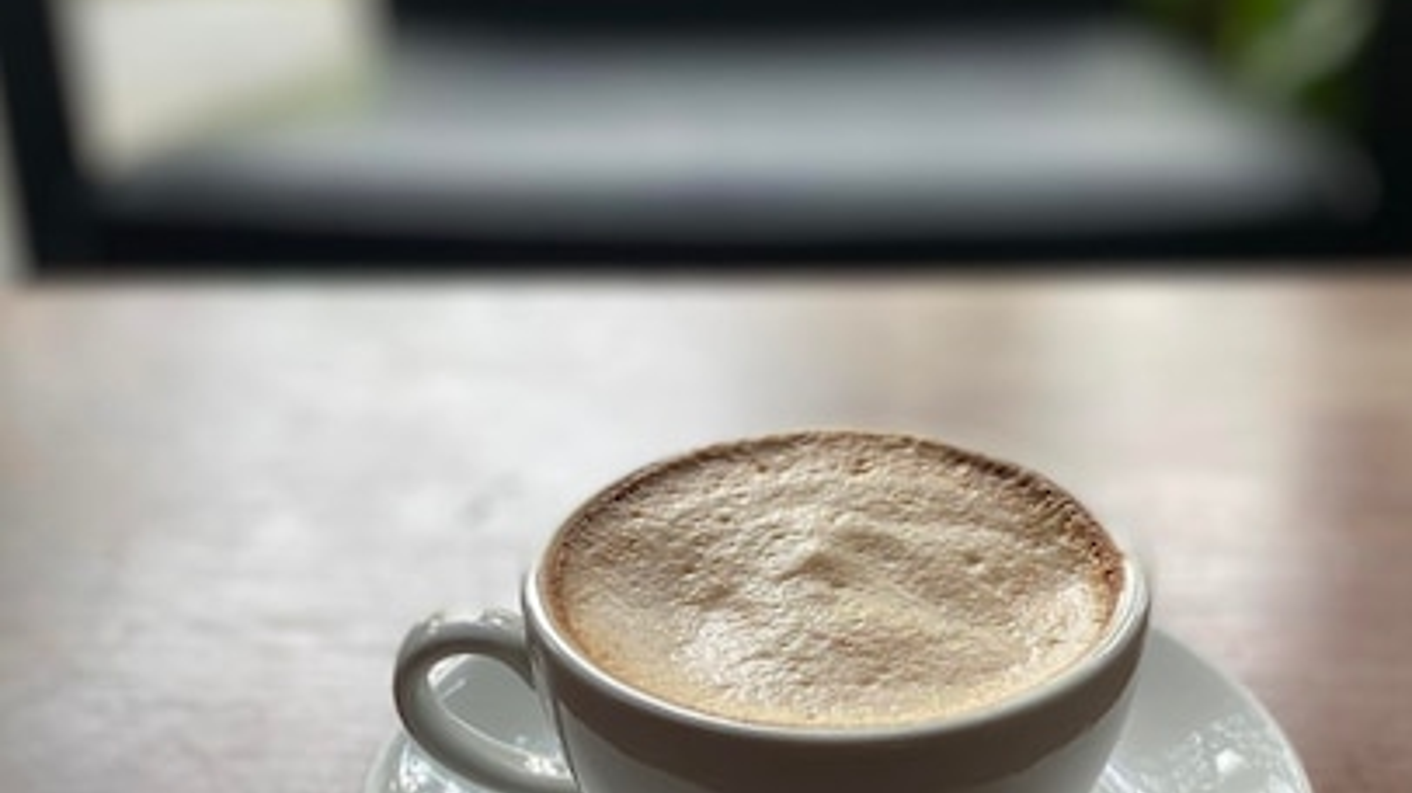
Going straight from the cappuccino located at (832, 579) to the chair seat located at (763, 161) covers 25.2 inches.
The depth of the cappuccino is 20.8 inches.
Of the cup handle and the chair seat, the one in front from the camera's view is the cup handle.
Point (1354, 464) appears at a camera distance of 29.1 inches.
